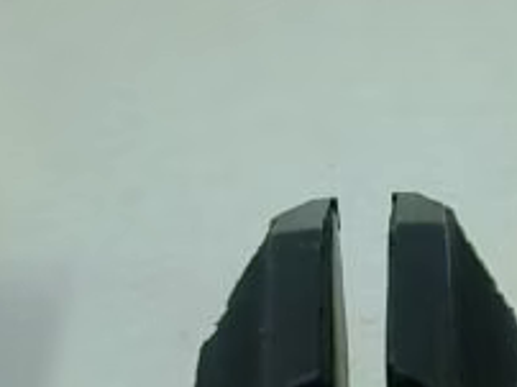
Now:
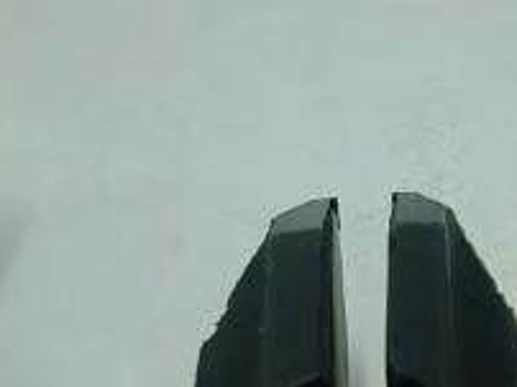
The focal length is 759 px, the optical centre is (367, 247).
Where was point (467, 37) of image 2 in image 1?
[474, 139]
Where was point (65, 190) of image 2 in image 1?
[75, 270]
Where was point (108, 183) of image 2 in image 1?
[118, 265]
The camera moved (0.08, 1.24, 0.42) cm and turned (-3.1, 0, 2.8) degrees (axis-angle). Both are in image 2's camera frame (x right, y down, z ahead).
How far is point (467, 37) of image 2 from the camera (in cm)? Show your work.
Same point in image 1: (474, 139)
Lens distortion: small
With the camera's turn undone = (474, 139) rotated by (3.1, 0, -2.8) degrees = (469, 92)
Shift in y = 92 - 37 = 55 px
Pixels from centre = 92 - 247 = -155 px
Depth = (focal length * move down - pixels from centre * move ahead) / shift = (759 * 1.24 - (-155) * 0.42) / 55 = (941.16 - (-65.1)) / 55 = 1006.26 / 55 = 18.3 cm
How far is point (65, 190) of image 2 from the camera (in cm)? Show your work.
Same point in image 1: (75, 270)
Lens distortion: small
With the camera's turn undone = (75, 270) rotated by (3.1, 0, -2.8) degrees = (76, 243)
Shift in y = 243 - 190 = 53 px
Pixels from centre = 243 - 247 = -4 px
Depth = (focal length * move down - pixels from centre * move ahead) / shift = (759 * 1.24 - (-4) * 0.42) / 53 = (941.16 - (-1.68)) / 53 = 942.84 / 53 = 17.8 cm
